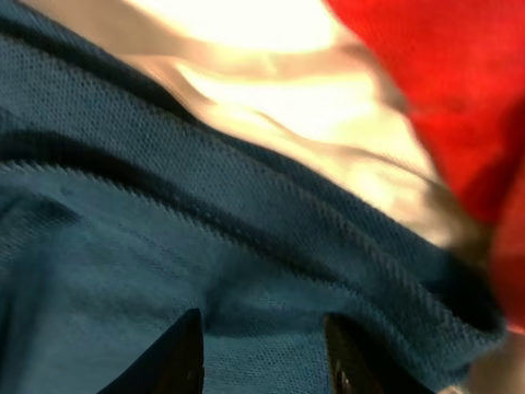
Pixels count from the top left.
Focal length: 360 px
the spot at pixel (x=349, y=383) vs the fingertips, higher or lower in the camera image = lower
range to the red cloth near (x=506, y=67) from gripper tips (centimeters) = 7.8
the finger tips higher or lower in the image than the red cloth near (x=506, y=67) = lower
